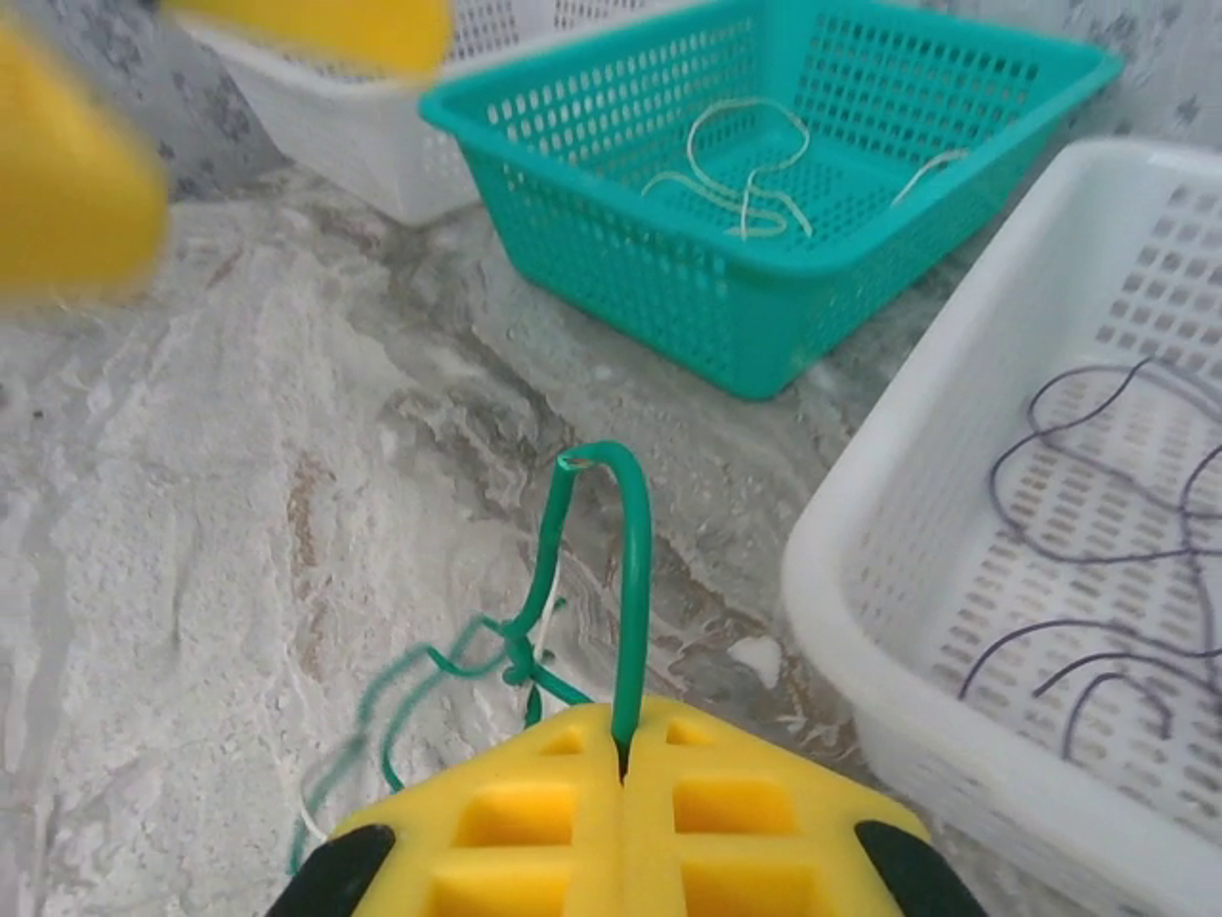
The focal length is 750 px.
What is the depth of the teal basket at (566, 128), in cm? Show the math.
Physical size ~ 35.7 cm
Edge pixels: (519, 269), (1117, 72)
Apparent size = sqrt((1117 - 519)**2 + (269 - 72)**2) = 630 px
Depth = focal length * physical size / apparent size = 750 * 35.7 / 630 = 42.5 cm
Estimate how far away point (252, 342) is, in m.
0.417
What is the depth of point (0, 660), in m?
0.278
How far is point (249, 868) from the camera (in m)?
0.228
